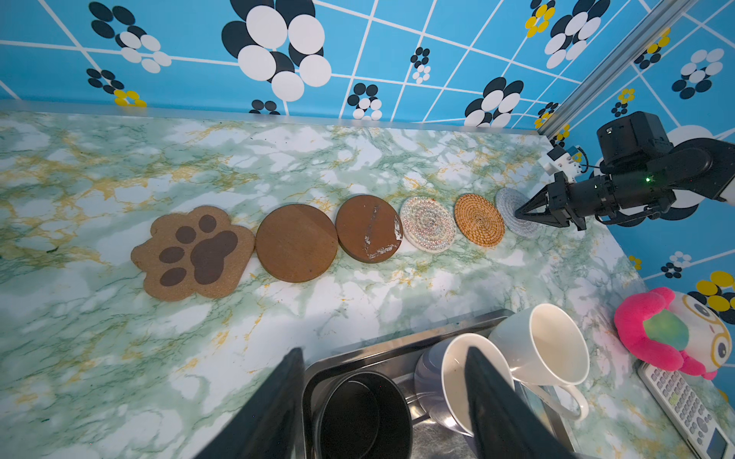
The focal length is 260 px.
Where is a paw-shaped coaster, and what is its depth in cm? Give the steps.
Pixel: (194, 252)
Endpoints: (190, 212), (195, 292)
Apparent size = sqrt((195 - 190)^2 + (292 - 212)^2) = 80 px
Actual size ≈ 10.0 cm
Depth = focal length * actual size / apparent size = 260 * 10.0 / 80 = 32.5 cm
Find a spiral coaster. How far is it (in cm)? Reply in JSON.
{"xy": [509, 202], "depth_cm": 54.0}
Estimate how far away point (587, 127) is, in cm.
69.1
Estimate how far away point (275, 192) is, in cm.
39.8
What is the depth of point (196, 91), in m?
0.428
